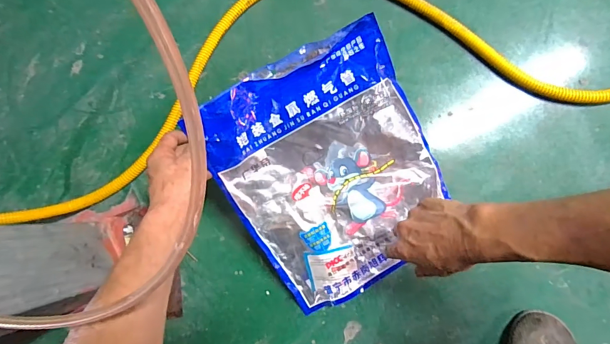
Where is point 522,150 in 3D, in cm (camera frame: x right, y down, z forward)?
(33.1, -3.2, 56.0)

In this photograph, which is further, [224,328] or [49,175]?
[49,175]

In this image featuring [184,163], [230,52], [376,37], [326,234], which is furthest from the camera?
[230,52]

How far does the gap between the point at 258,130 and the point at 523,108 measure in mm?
406

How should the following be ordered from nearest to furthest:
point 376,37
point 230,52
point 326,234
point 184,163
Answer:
1. point 184,163
2. point 376,37
3. point 326,234
4. point 230,52

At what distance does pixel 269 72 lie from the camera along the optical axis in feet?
1.635

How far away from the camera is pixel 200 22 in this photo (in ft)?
2.145

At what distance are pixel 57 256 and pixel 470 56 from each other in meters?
0.647

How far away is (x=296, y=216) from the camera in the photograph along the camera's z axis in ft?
1.779

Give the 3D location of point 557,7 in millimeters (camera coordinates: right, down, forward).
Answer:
(397, -259, 578)

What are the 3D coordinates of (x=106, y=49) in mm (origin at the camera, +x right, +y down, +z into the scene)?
(-358, -220, 654)

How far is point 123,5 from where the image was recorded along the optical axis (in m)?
0.670

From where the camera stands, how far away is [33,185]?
2.122ft

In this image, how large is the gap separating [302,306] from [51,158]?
50.8 cm

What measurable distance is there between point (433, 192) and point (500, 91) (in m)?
0.197

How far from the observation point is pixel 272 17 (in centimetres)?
61.1

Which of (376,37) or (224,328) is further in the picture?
(224,328)

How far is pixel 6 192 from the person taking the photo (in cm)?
65.1

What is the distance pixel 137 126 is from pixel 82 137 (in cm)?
10.1

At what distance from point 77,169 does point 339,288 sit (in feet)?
1.600

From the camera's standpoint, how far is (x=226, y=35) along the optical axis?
63.0cm

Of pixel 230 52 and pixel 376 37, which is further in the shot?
pixel 230 52

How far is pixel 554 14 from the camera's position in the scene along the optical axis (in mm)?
577
